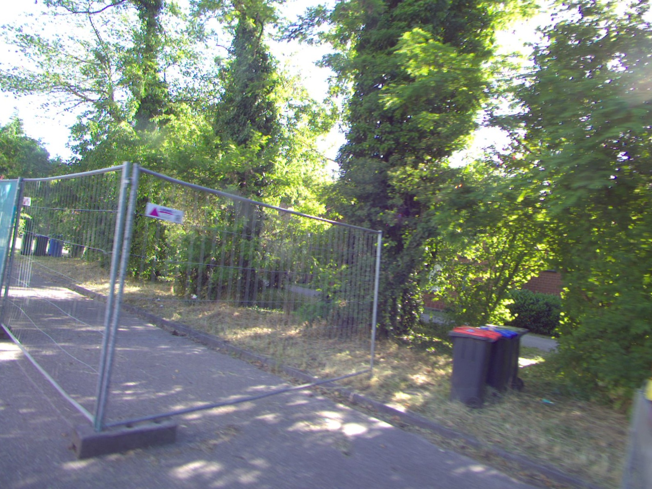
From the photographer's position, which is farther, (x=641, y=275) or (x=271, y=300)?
(x=271, y=300)

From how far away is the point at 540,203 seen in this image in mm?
5724

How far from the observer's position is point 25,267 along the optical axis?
13614mm

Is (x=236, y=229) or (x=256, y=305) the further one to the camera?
(x=256, y=305)

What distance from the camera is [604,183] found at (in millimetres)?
3771

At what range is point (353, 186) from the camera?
739 cm

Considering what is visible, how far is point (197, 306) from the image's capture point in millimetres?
9316

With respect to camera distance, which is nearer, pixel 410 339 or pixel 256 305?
pixel 410 339

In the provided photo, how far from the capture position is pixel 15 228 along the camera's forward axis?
5191mm

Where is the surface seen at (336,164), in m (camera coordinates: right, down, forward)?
(0.21, -1.48, 7.83)

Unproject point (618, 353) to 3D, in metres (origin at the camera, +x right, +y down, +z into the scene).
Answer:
(3.54, 1.27, 4.81)

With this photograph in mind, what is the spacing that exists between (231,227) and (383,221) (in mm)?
4007

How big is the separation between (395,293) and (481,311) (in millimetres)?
4530

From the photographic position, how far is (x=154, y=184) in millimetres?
10975

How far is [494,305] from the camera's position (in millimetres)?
10328

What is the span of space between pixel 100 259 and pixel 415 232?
11882mm

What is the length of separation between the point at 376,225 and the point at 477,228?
221 centimetres

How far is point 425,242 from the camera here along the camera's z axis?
7.05 meters

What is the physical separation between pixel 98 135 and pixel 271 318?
26.8 ft

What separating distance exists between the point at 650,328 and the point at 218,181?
8.16 meters

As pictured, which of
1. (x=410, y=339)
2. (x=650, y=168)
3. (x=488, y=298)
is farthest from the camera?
(x=488, y=298)

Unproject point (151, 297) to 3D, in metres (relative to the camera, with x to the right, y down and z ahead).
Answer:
(-4.25, 1.24, 9.80)

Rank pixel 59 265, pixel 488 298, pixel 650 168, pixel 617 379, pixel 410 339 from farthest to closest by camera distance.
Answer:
pixel 59 265 → pixel 488 298 → pixel 410 339 → pixel 617 379 → pixel 650 168
